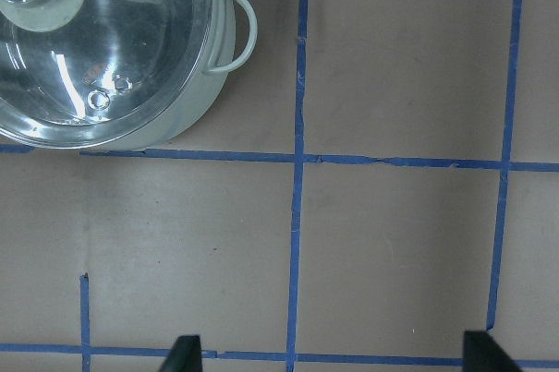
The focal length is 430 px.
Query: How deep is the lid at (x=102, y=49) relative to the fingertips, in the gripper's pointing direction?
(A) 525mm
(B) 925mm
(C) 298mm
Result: (C)
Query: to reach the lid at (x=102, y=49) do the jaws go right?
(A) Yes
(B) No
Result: (B)
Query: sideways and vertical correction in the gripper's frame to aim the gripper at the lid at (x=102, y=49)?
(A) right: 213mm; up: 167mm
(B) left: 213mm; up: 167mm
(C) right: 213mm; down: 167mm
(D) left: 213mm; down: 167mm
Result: (B)
